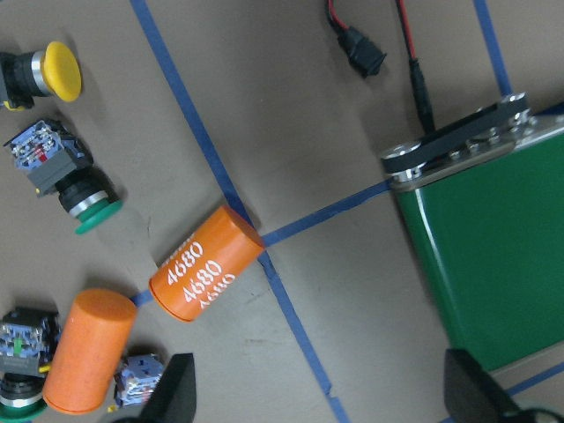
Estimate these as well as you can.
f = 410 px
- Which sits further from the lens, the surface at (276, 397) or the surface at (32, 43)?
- Looks like the surface at (276, 397).
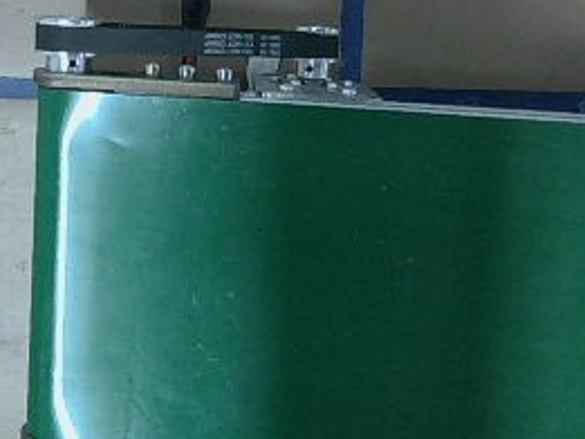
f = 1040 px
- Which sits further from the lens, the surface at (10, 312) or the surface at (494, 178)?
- Looks like the surface at (10, 312).
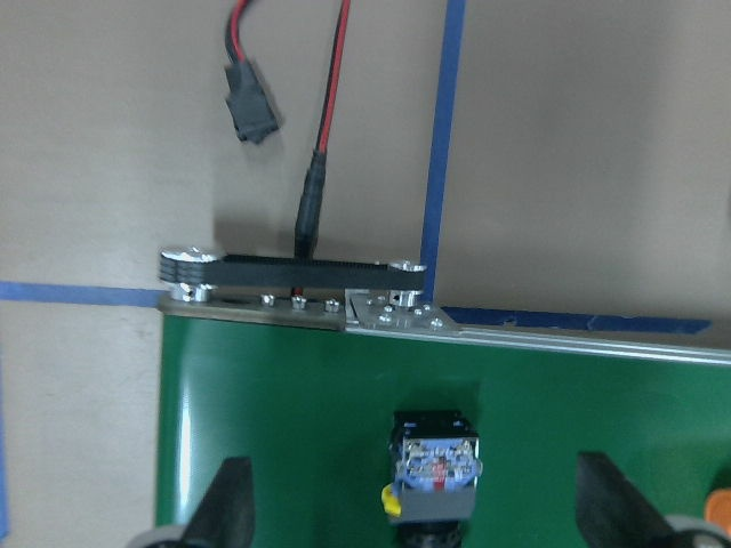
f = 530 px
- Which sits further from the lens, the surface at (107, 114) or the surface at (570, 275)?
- Looks like the surface at (570, 275).
